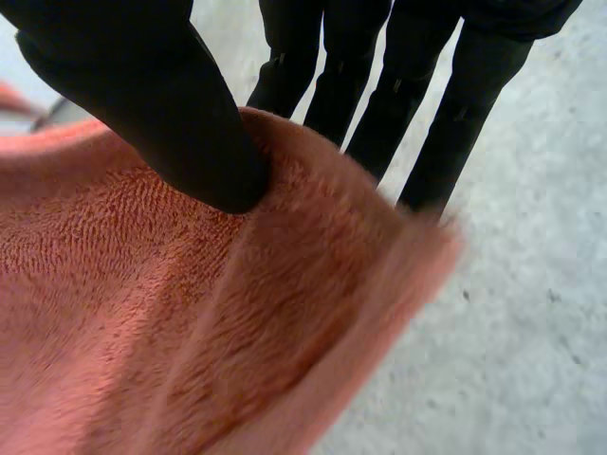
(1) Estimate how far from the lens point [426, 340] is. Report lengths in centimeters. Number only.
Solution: 54.9
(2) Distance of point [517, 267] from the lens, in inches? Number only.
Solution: 21.2
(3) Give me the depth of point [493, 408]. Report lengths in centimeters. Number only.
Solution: 49.8
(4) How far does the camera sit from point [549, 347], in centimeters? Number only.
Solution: 49.6
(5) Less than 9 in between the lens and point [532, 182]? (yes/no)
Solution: no
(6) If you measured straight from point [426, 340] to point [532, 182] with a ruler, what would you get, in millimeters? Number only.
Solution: 292
